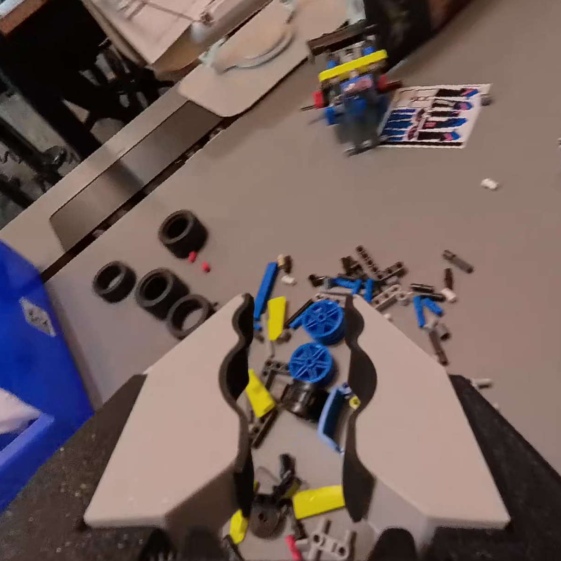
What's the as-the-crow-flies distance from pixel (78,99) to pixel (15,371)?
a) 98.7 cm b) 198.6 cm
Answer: b
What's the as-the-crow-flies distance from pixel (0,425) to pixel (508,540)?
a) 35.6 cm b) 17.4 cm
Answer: a
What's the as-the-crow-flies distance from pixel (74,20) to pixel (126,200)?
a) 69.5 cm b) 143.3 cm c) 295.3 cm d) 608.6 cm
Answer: b
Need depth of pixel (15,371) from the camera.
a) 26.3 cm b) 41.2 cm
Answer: a
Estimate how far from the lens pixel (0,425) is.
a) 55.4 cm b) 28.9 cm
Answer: b
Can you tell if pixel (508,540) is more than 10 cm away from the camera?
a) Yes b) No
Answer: b
